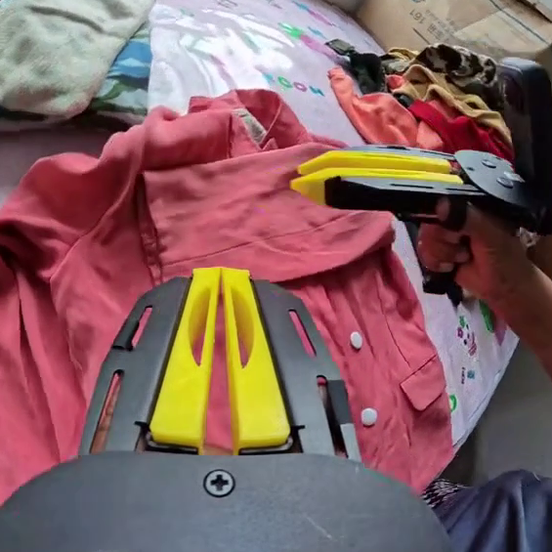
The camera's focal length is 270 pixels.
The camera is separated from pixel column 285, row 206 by 37.3 cm.
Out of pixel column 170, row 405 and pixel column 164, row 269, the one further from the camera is pixel column 164, row 269.
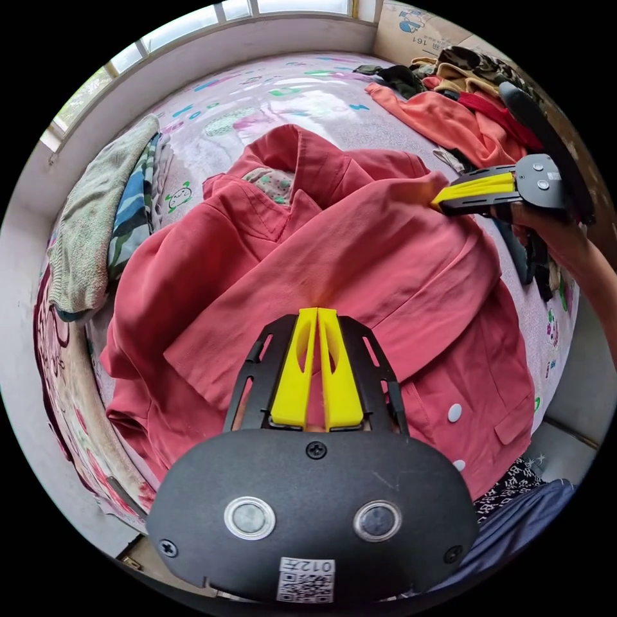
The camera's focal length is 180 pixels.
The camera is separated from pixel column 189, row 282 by 14.1 cm.
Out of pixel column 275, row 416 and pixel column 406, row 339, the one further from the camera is pixel column 406, row 339.
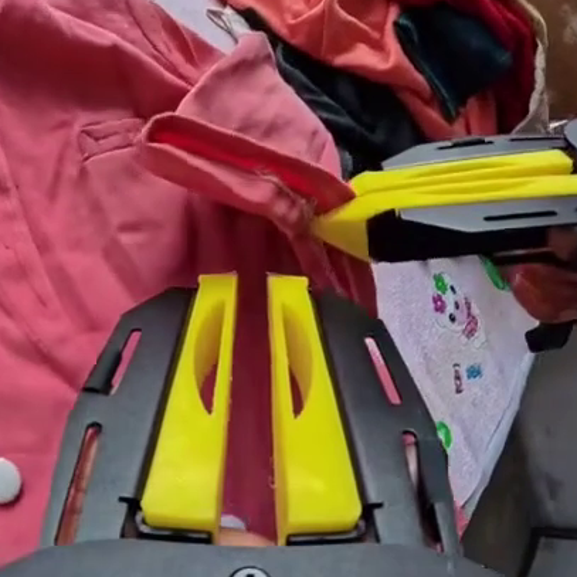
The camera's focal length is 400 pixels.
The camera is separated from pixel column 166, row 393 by 8.1 cm.
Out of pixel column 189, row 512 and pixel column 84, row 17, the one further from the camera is pixel column 84, row 17.
